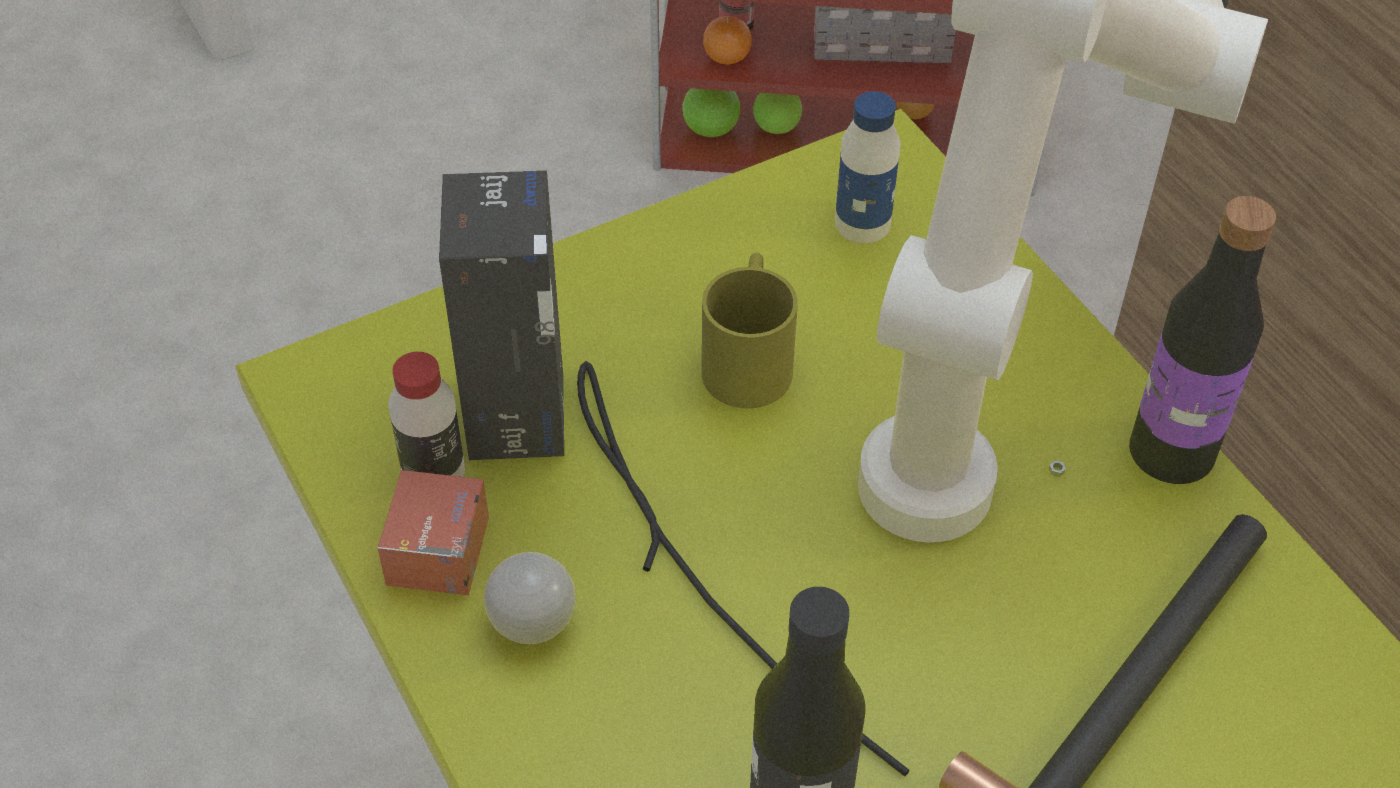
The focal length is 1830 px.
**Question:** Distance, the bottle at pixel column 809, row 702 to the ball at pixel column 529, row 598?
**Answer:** Straight line: 0.25 m.

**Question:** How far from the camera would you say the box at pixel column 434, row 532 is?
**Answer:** I'd estimate 1.18 m.

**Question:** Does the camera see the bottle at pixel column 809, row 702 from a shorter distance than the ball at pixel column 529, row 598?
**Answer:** yes

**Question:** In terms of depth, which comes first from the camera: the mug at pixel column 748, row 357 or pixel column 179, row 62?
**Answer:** The mug at pixel column 748, row 357 is closer.

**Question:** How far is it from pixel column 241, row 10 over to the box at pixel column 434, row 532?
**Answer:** Around 1.76 m.

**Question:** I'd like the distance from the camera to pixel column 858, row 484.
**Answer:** Looks like 1.25 m.

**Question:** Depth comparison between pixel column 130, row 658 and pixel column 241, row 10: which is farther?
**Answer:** Pixel column 241, row 10 is the more distant one.

